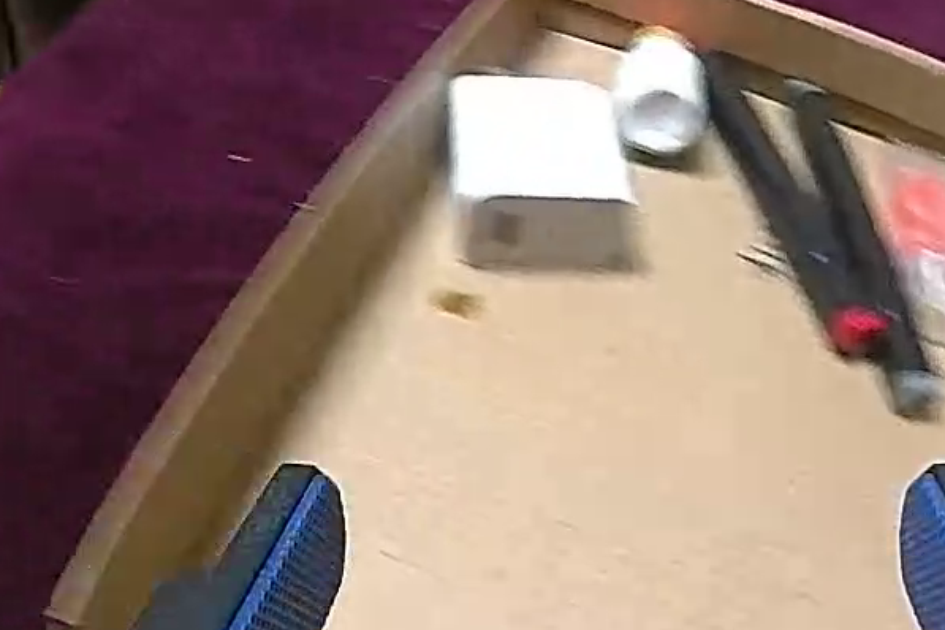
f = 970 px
A person faces the camera. To push the white charger block @ [538, 174] toward the red packet @ [925, 217], which way should they slide it, their right or left?
left
If the white bottle @ [662, 98] were pushed toward the left edge of the photo, would it get horizontally farther from the red packet @ [925, 217]?
yes
